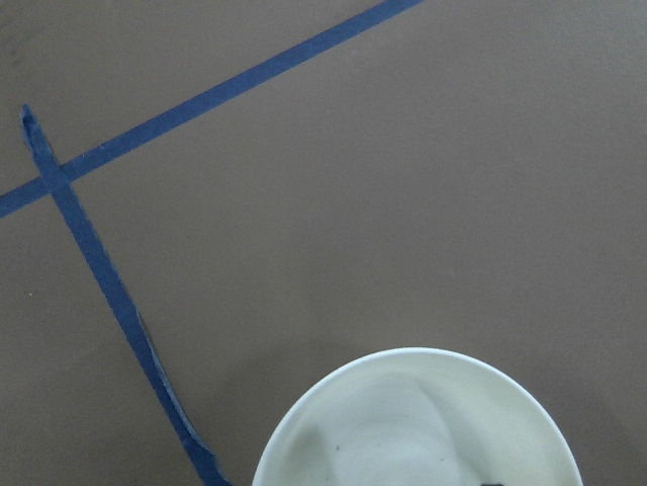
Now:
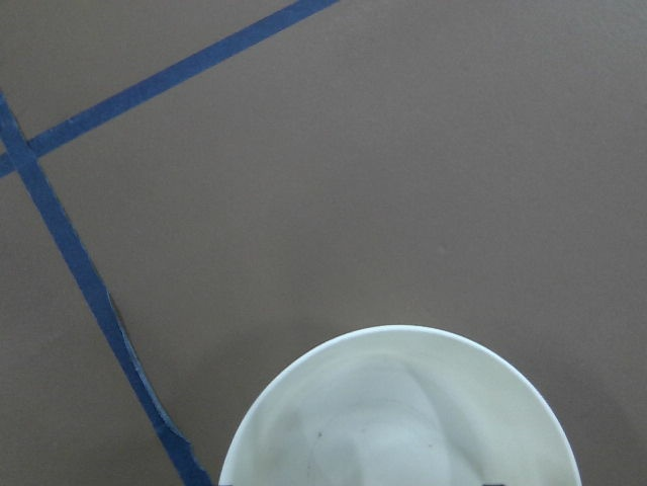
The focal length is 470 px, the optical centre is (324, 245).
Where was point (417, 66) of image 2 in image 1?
[429, 98]
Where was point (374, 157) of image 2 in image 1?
[389, 184]
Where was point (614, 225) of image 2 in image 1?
[614, 250]
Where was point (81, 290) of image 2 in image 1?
[111, 308]
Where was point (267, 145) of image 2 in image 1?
[288, 171]
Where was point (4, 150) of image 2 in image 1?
[38, 174]
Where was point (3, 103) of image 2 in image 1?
[37, 129]
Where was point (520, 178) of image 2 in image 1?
[526, 205]
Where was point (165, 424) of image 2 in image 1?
[190, 437]
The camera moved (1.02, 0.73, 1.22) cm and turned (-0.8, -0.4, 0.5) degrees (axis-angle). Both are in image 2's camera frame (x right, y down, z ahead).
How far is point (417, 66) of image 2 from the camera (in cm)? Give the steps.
Match in image 1: (429, 98)
Lens distortion: small
Corrected for the turn = (429, 98) rotated by (0.8, 0.4, -0.5) degrees = (432, 90)
Disparity in y = 90 − 66 = 24 px
Pixels from centre = 90 − 245 = -155 px
Depth = (focal length × move down − pixels from centre × move ahead) / disparity = (470 × 0.73 − (-155) × 1.22) / 24 = (343.1 − (-189.1)) / 24 = 532.2 / 24 = 22.2 cm
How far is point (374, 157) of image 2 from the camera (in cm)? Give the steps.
Match in image 1: (389, 184)
Lens distortion: small
Corrected for the turn = (389, 184) rotated by (0.8, 0.4, -0.5) degrees = (392, 177)
Disparity in y = 177 − 157 = 20 px
Pixels from centre = 177 − 245 = -68 px
Depth = (focal length × move down − pixels from centre × move ahead) / disparity = (470 × 0.73 − (-68) × 1.22) / 20 = (343.1 − (-82.96)) / 20 = 426.06 / 20 = 21.3 cm
